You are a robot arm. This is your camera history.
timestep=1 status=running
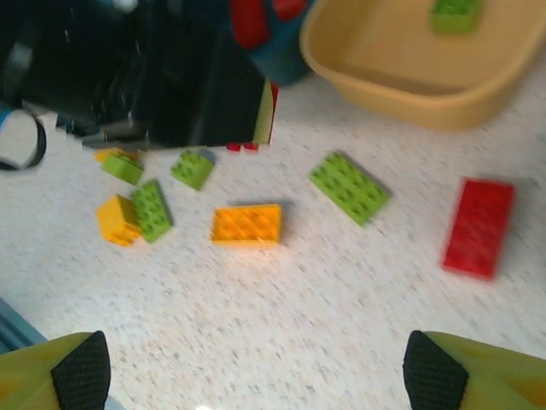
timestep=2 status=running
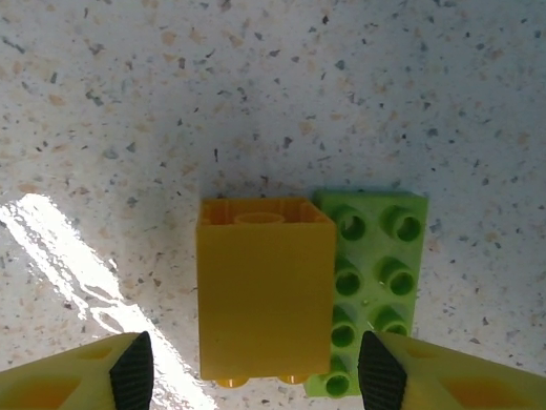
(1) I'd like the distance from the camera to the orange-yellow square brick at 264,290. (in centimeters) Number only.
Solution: 9.4
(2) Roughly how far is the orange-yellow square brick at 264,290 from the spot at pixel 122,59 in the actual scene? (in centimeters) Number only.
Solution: 7.2
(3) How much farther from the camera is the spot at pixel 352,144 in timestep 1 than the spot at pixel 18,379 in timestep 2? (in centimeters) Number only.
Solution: 28.5
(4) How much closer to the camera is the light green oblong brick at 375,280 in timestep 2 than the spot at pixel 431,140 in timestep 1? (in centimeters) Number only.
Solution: 20.2
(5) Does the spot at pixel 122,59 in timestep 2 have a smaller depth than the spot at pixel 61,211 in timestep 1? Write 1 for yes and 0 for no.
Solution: 1
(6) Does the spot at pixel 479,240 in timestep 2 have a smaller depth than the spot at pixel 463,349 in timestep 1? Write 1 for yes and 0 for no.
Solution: 0
